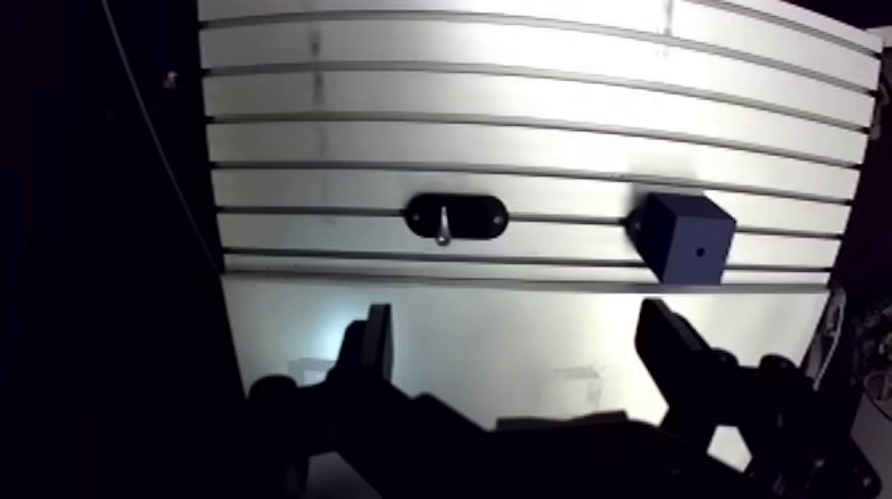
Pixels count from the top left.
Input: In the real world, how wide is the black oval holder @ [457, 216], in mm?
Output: 44 millimetres.
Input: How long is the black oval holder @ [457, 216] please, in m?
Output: 0.106 metres.
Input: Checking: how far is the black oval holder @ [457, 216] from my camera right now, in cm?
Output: 50.8 centimetres.
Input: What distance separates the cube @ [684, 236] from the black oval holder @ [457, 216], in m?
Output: 0.229 metres.
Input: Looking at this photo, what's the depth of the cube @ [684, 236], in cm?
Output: 45.3 centimetres.
